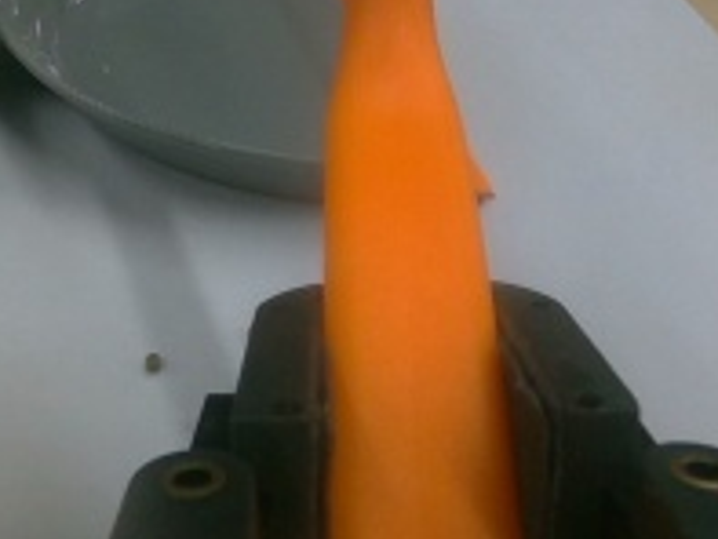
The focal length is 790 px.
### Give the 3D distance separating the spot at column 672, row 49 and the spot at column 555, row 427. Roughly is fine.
34 centimetres

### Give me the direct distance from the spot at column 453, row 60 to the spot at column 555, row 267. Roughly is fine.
11 centimetres

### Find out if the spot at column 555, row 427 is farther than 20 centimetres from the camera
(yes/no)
no

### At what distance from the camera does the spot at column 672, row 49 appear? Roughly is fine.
37 centimetres

